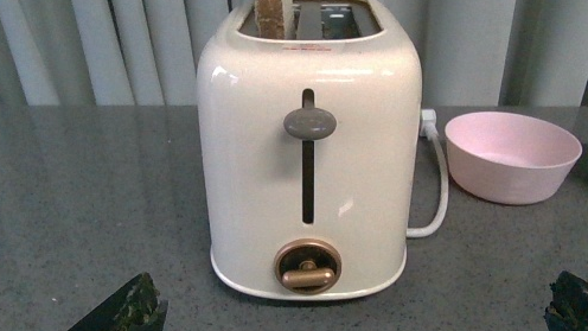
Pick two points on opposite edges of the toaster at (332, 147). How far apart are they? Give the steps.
True size ≈ 11.8 cm
Edge pixels: (202, 147), (415, 147)
Size in pixels = 415 - 202 = 213 px
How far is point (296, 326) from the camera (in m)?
0.292
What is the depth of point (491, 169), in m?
0.389
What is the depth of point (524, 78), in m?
0.630
